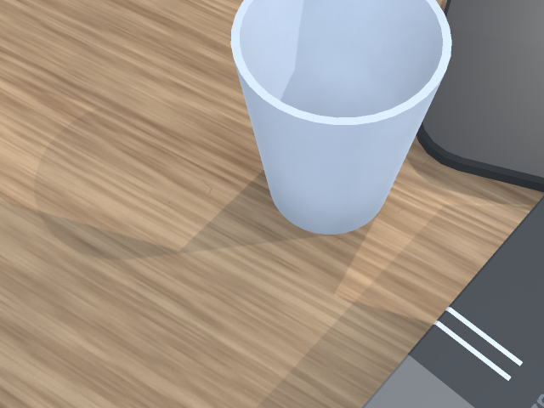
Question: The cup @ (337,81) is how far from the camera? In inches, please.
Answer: It's 13.3 in away.

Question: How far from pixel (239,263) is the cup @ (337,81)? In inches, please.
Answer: About 3.5 in apart.

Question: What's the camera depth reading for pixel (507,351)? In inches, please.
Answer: Around 9.8 in.

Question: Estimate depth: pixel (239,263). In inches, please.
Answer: I'd estimate 13.2 in.

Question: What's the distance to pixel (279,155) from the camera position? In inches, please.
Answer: Depth: 11.5 in.

